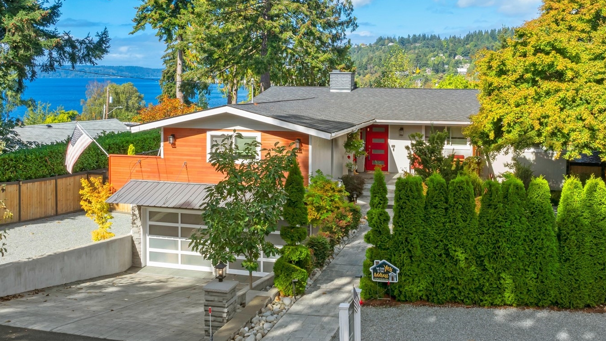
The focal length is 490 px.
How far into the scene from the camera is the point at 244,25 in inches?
1257

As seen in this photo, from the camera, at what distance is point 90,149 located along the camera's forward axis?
841 inches

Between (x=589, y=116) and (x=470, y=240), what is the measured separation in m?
6.94

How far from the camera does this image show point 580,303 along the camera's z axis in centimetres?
860

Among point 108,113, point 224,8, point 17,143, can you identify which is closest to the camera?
point 17,143

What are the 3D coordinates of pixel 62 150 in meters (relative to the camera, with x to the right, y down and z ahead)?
(-9.38, -0.82, 19.89)

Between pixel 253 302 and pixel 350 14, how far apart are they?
2963 cm

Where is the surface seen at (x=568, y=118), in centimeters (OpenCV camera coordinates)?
(766, -149, 1339)

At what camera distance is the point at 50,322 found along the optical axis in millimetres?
9584

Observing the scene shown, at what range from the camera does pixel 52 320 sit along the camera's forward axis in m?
9.68

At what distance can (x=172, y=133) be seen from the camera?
1600 centimetres

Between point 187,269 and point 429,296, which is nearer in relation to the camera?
point 429,296

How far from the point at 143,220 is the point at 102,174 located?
6.85m

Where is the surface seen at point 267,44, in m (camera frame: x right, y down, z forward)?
(-2.39, -8.53, 32.70)

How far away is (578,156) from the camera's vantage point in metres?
14.5

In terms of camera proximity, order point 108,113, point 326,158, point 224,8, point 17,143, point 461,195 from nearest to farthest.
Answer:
1. point 461,195
2. point 326,158
3. point 17,143
4. point 224,8
5. point 108,113

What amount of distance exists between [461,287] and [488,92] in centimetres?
939

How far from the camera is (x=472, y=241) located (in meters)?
8.91

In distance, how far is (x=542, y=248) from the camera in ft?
28.4

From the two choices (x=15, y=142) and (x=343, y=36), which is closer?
(x=15, y=142)

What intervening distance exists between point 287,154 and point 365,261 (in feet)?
8.93

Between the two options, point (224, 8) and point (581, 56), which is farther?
point (224, 8)

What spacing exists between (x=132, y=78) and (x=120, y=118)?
15980 mm
